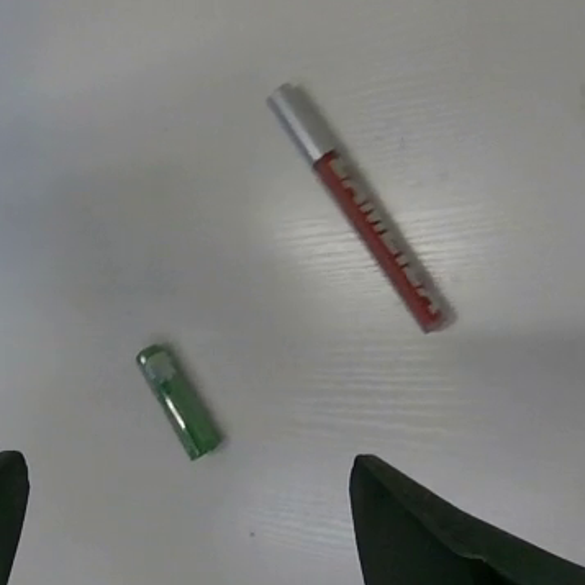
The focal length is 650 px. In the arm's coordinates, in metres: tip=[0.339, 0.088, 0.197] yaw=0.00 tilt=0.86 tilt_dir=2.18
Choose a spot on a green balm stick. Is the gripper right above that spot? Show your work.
Green balm stick: pixel (187, 413)
Going straight down, the gripper lands at: (419, 359)
Gap right in the image: about -0.121 m
Gap up in the image: about -0.040 m
Image right, in the arm's axes = (cos(yaw), sin(yaw)) = (cos(0.00), sin(0.00)) = (1.000, 0.000)
Image up, in the arm's axes = (-sin(yaw), cos(yaw)) = (0.000, 1.000)
Move = gap right * image right + gap up * image up = -0.121 * (1.000, 0.000) + (-0.040) * (0.000, 1.000) = (-0.121, -0.040) m
Target = tip + move = (0.339, 0.088) + (-0.121, -0.040) = (0.218, 0.048) m
Length of the move = sqrt((-0.121)^2 + (-0.040)^2) = 0.127 m
Lined up (within 0.02 m)? 0.127 >= 0.02, so no
